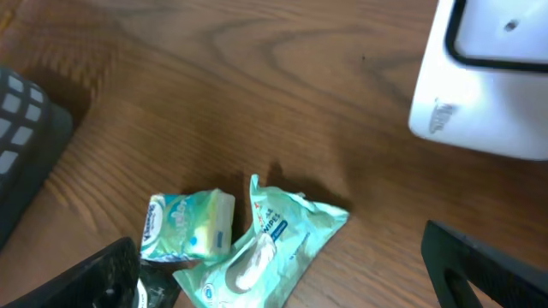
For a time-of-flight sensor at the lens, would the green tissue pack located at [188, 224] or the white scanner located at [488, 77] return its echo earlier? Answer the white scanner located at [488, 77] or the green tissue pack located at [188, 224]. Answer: the white scanner
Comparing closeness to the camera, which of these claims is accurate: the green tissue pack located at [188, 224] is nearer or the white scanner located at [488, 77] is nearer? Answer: the white scanner is nearer
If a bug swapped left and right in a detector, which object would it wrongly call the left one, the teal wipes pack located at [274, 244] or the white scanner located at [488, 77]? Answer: the white scanner
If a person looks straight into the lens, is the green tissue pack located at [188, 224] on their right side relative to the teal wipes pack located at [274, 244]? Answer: yes
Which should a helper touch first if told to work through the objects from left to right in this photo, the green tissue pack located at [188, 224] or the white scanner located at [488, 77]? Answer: the green tissue pack
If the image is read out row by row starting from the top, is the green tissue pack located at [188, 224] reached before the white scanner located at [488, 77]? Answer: no
